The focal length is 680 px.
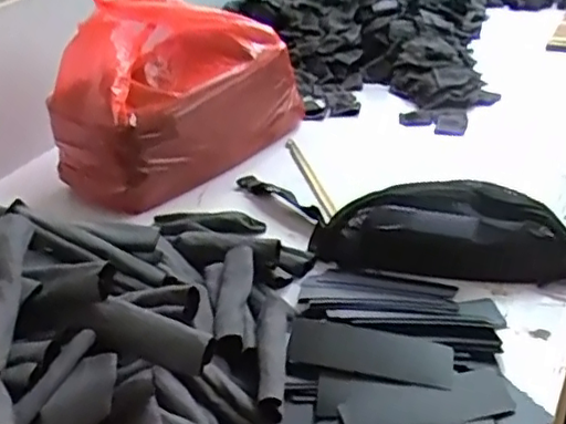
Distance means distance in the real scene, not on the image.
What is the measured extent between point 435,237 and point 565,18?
93.1 cm

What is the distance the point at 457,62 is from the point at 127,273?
0.81 meters

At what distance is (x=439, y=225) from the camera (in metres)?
0.77

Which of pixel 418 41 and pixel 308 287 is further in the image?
pixel 418 41

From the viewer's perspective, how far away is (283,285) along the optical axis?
770 millimetres

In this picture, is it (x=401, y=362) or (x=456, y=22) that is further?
(x=456, y=22)

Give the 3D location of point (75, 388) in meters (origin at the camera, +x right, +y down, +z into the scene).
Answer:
(-0.140, 0.119, 0.465)

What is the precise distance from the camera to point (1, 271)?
0.52 metres

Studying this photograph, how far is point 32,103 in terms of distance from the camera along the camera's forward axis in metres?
1.21

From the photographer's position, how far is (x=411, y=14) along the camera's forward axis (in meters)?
1.26

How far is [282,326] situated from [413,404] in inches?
5.54

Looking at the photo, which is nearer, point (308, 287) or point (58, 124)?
point (308, 287)

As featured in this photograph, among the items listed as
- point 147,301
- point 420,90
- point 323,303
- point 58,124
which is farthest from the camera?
point 420,90

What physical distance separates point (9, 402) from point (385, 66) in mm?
969

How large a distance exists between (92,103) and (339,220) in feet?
1.17

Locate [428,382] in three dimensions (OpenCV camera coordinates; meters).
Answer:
(0.129, 0.150, 0.601)

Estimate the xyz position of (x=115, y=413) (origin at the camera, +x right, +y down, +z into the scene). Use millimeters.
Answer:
(-121, 146, 496)

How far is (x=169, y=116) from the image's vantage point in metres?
0.89

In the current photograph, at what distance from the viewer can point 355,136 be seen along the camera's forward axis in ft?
3.91

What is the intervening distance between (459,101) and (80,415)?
0.88 meters

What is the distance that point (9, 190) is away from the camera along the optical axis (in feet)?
3.27

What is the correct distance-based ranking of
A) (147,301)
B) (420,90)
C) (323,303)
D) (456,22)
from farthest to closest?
(456,22), (420,90), (323,303), (147,301)

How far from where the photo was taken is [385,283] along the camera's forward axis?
74.4cm
